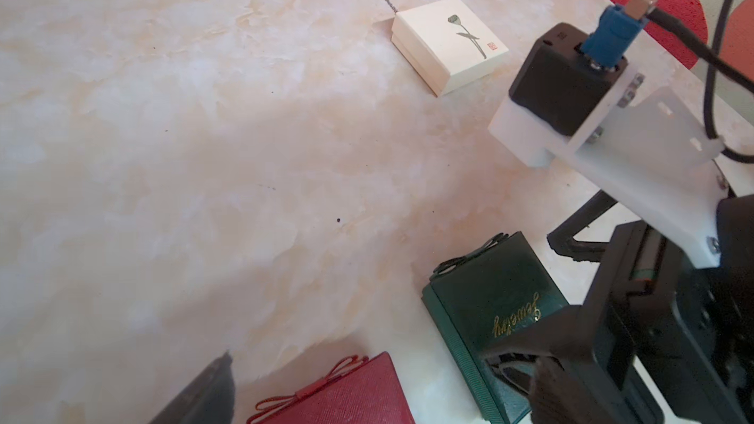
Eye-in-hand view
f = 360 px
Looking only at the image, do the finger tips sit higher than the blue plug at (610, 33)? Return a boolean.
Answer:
false
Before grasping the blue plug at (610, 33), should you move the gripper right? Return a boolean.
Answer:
true
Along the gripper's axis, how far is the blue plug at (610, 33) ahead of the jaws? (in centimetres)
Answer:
6.0 cm
